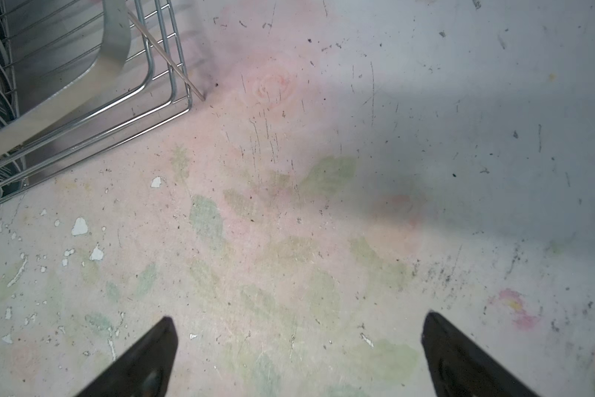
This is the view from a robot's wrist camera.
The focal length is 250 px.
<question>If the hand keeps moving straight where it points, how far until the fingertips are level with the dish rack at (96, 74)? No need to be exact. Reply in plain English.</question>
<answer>The axial distance from the jaws to the dish rack at (96, 74) is 8cm.</answer>
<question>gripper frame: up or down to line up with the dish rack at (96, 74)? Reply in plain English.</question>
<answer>In gripper coordinates, pointing straight at the dish rack at (96, 74) requires the gripper to move up.</answer>
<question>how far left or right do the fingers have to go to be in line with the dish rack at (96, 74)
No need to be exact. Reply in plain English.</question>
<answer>The left/right gap between the gripper fingers and the dish rack at (96, 74) measures 10cm to the left.</answer>
